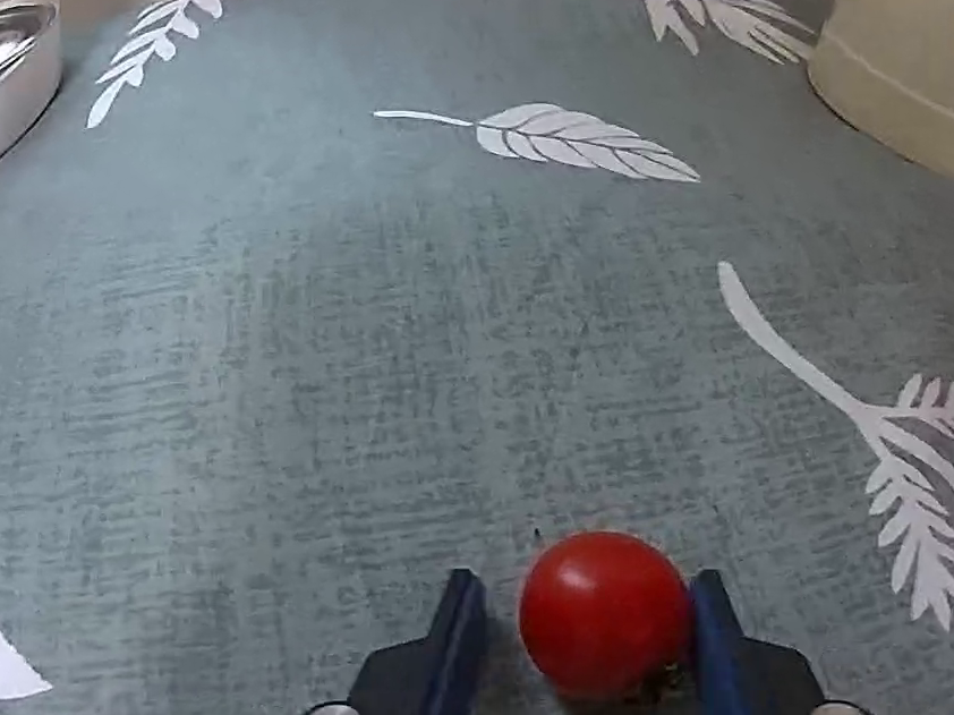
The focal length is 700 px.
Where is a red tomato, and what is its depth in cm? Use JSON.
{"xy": [605, 630], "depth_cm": 10.7}
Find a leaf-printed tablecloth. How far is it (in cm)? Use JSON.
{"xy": [316, 356], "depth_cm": 15.6}
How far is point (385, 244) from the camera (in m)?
0.181
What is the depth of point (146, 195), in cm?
18.7
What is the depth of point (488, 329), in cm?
16.6
